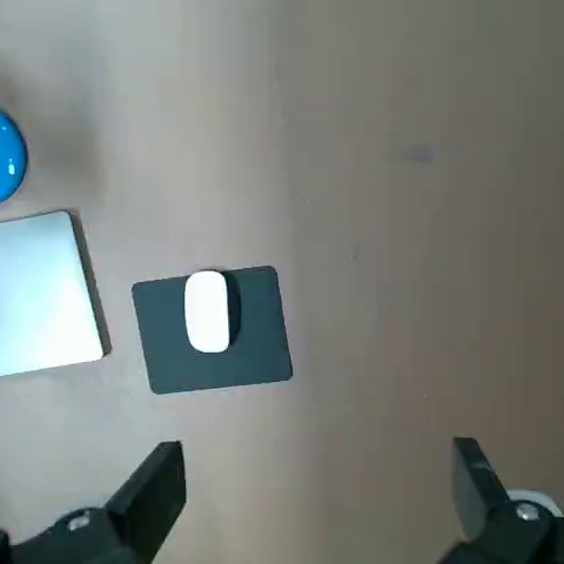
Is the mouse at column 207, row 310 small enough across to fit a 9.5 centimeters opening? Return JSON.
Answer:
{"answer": true}
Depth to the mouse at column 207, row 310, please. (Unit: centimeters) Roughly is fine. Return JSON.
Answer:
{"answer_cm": 61}
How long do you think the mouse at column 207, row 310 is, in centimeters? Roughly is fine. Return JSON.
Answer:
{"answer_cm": 11}
